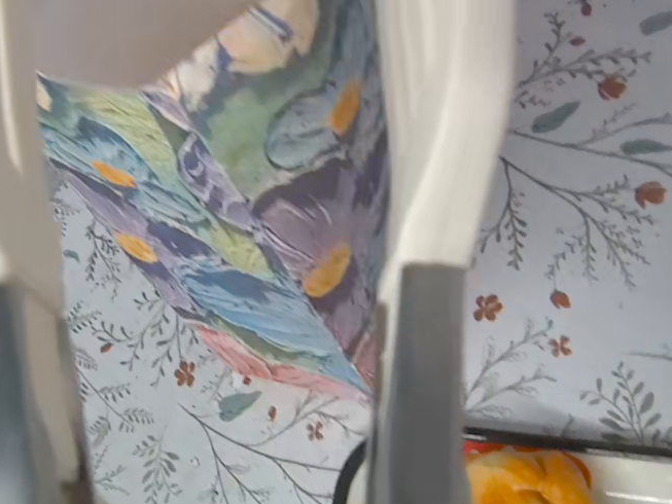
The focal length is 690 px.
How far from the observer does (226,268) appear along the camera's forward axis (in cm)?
29.1

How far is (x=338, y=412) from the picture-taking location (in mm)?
424

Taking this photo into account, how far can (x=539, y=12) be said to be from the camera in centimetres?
50.5

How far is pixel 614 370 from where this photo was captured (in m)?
0.38

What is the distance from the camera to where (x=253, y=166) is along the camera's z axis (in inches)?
8.95

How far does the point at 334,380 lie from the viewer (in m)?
0.40

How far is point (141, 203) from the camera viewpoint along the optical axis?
25.9 cm

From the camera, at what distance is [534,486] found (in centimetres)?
32.5

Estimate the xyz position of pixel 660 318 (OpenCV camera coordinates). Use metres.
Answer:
(0.167, 0.036, 0.389)

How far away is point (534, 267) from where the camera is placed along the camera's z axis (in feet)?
1.39
